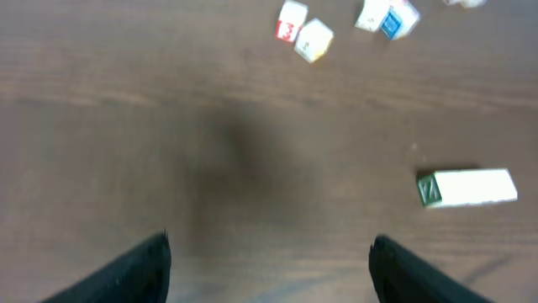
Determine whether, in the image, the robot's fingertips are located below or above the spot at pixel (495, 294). above
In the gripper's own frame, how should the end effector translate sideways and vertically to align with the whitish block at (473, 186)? 8.1 inches to the right, 3.1 inches down
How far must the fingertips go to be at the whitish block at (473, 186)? about 10.8 inches
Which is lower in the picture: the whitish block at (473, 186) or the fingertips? the fingertips
